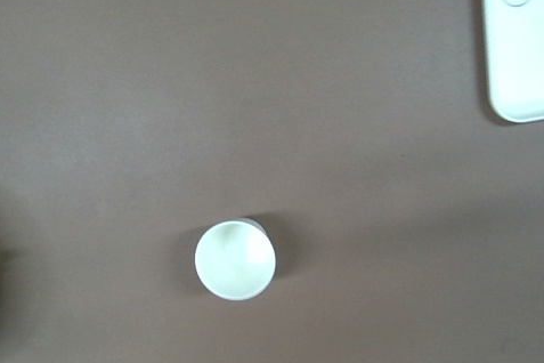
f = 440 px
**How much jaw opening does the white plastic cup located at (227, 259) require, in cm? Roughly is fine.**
~8 centimetres.

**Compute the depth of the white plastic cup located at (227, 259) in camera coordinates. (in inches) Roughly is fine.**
~18 inches.

